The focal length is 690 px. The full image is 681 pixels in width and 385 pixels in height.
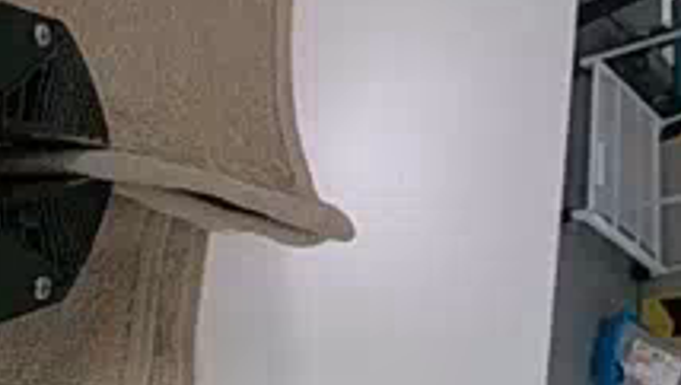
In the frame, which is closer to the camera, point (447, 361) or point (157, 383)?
point (157, 383)

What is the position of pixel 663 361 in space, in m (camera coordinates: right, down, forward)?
(0.842, 0.439, 1.819)

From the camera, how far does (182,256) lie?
24.3 cm

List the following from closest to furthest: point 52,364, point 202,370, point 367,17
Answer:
point 52,364, point 202,370, point 367,17

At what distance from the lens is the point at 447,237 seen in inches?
14.24

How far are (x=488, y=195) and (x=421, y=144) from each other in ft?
0.182

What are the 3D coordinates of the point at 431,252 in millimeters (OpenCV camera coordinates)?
(45, 30, 350)

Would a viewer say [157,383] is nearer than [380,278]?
Yes

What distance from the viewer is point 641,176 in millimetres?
2080

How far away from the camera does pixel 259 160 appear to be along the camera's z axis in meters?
0.276

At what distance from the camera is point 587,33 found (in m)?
2.180

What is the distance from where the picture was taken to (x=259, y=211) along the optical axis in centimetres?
22.8

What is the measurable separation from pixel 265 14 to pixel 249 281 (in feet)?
0.375

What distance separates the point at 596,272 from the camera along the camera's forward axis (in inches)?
76.94

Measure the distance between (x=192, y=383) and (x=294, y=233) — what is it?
6.0 centimetres

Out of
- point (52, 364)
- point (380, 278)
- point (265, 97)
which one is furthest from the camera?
point (380, 278)

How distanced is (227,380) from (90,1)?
0.487ft

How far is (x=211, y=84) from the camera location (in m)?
0.273

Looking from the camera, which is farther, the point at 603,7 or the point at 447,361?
the point at 603,7

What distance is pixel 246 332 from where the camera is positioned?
0.273 meters

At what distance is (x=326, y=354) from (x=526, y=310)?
0.477ft

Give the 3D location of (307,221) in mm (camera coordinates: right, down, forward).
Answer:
(-11, 10, 237)

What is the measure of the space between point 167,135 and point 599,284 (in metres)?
1.893
